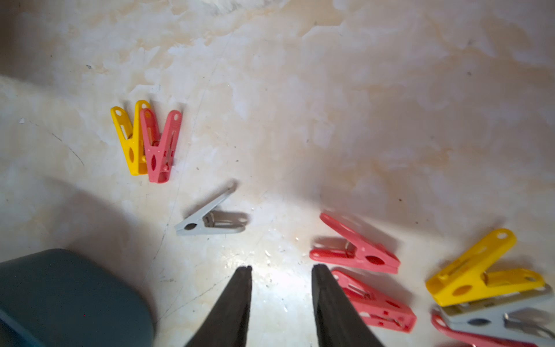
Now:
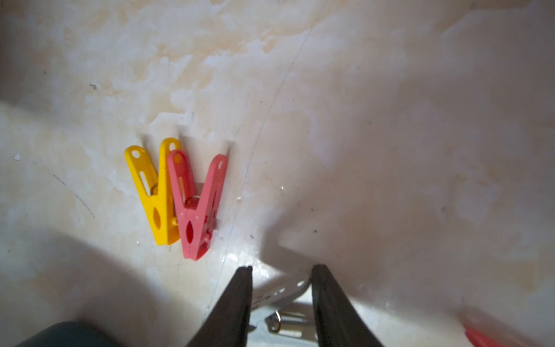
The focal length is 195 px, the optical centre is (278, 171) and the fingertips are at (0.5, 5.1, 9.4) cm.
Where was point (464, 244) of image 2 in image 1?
[319, 161]
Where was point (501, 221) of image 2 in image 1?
[336, 145]
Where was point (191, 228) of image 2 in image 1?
[154, 159]
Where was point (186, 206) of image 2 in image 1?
[152, 145]
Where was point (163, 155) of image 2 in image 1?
[137, 110]
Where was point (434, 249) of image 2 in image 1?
[303, 165]
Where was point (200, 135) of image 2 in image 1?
[164, 100]
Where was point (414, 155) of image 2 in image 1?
[290, 108]
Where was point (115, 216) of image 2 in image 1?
[100, 163]
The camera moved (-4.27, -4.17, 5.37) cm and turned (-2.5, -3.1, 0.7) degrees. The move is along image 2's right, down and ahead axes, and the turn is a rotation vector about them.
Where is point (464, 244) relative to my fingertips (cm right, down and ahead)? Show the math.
Match in image 1: (319, 161)
Lens distortion: small
With the camera's turn undone = (319, 161) rotated by (2.5, 3.1, -0.7) degrees = (330, 152)
Shift in x = 330 - 464 = -134 px
Pixels from centre = 330 - 278 = 52 px
Depth = (focal length · move right - pixels from centre · move ahead) / shift = (195 · (-4.27) - 52 · 5.37) / (-134) = (-832.65 - 279.24) / (-134) = -1111.89 / (-134) = 8.3 cm
Right of the camera ≈ 8.0 cm
Down from the camera ≈ 2.9 cm
Offset = (right, down, depth) - fingertips = (8.0, 2.9, 8.3) - (0.5, 5.1, 9.4) = (7.5, -2.2, -1.1) cm
If I closed now, would that point be between the fingertips? no
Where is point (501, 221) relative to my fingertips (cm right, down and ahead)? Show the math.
Match in image 1: (336, 145)
Lens distortion: small
With the camera's turn undone = (336, 145) rotated by (2.5, 3.1, -0.7) degrees = (348, 135)
Shift in x = 348 - 501 = -153 px
Pixels from centre = 348 - 278 = 70 px
Depth = (focal length · move right - pixels from centre · move ahead) / shift = (195 · (-4.27) - 70 · 5.37) / (-153) = (-832.65 - 375.9) / (-153) = -1208.55 / (-153) = 7.9 cm
Right of the camera = (x - centre x) · depth / focal length = (501 - 278) · 7.9 / 195 = 9.0 cm
Down from the camera = (y - centre y) · depth / focal length = (221 - 171) · 7.9 / 195 = 2.0 cm
Offset = (right, down, depth) - fingertips = (9.0, 2.0, 7.9) - (0.5, 5.1, 9.4) = (8.5, -3.1, -1.5) cm
If I closed now, would that point be between the fingertips? no
